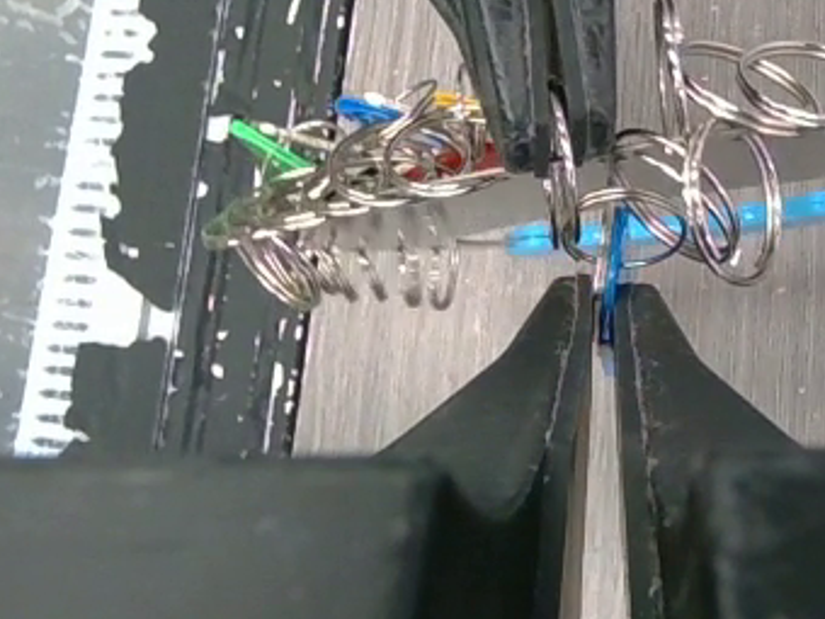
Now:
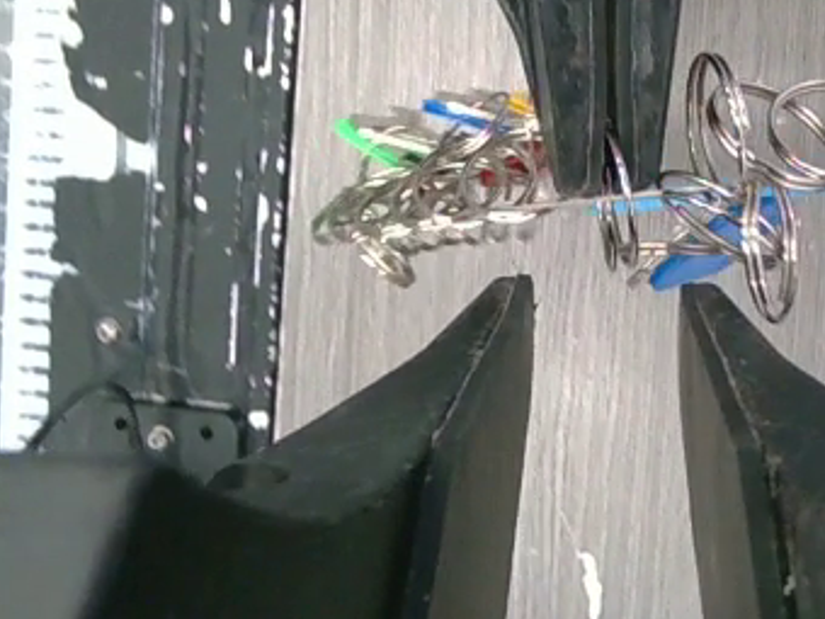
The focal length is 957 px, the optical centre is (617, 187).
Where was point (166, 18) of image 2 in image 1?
[201, 192]
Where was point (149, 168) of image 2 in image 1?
[170, 335]
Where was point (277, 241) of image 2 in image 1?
[290, 408]
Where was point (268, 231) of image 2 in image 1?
[281, 399]
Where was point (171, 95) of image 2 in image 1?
[198, 265]
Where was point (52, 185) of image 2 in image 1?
[74, 352]
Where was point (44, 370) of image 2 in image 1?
hidden
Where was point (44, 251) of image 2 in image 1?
[58, 417]
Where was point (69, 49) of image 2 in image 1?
[106, 221]
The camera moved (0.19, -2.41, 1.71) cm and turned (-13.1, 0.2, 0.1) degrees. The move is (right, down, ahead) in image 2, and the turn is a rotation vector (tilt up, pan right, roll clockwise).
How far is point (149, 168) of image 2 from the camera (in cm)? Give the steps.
Match in image 1: (170, 335)
Lens distortion: small
Corrected for the turn = (170, 335) rotated by (13.1, -0.2, -0.1) degrees = (170, 116)
Parallax in y = 116 - 168 = -52 px
Pixels from centre = 116 - 187 = -71 px
Depth = (focal length · move down - pixels from centre · move ahead) / parallax = (957 · (-2.41) - (-71) · 1.71) / (-52) = (-2306.37 - (-121.41)) / (-52) = -2184.96 / (-52) = 42.0 cm
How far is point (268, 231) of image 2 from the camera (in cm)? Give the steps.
Match in image 1: (281, 399)
Lens distortion: small
Corrected for the turn = (281, 399) rotated by (13.1, -0.2, -0.1) degrees = (285, 178)
Parallax in y = 178 - 231 = -53 px
Pixels from centre = 178 - 187 = -9 px
Depth = (focal length · move down - pixels from centre · move ahead) / parallax = (957 · (-2.41) - (-9) · 1.71) / (-53) = (-2306.37 - (-15.39)) / (-53) = -2290.98 / (-53) = 43.2 cm
